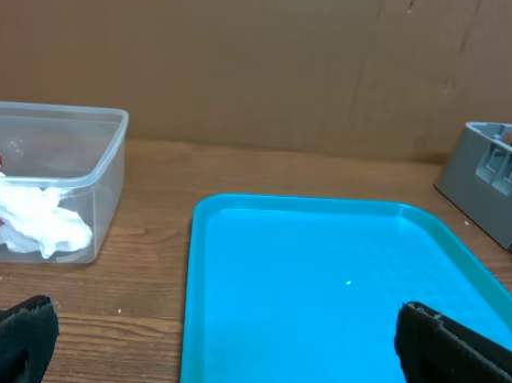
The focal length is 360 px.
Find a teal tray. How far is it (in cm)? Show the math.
Pixel: (308, 265)
Opposite edges: (187, 290), (505, 290)
Apparent span = 505 - 187 = 318 px
True span ≈ 30.2 cm
Distance from the camera = focal length · true span / apparent span = 360 · 30.2 / 318 = 34.2 cm
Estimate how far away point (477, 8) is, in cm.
50.9
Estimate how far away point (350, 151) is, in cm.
62.6
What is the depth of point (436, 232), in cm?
42.5
